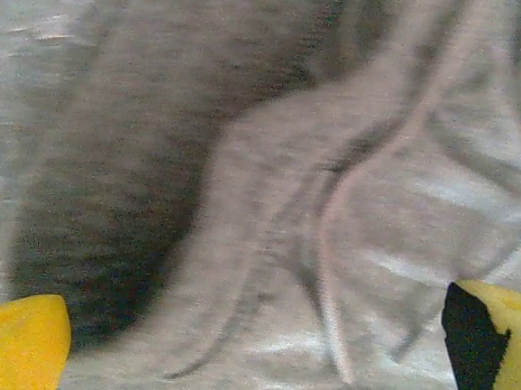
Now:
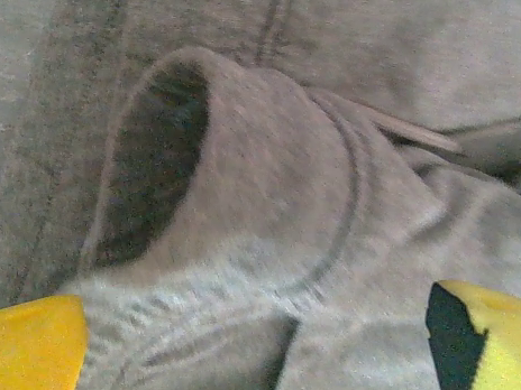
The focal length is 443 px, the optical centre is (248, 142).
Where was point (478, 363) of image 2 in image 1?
on the gripper
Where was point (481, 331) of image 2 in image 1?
on the gripper
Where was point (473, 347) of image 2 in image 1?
on the gripper
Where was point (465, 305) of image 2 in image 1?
on the gripper
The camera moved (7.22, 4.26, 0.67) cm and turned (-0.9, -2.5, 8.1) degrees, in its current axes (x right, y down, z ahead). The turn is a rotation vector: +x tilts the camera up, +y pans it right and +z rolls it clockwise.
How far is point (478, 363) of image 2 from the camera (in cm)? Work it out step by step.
In image 1: it moves with the camera, so can't triangulate
Depth by eye ≈ 7.2 cm
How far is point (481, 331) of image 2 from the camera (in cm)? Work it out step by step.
In image 1: it moves with the camera, so can't triangulate
Depth by eye ≈ 7.1 cm
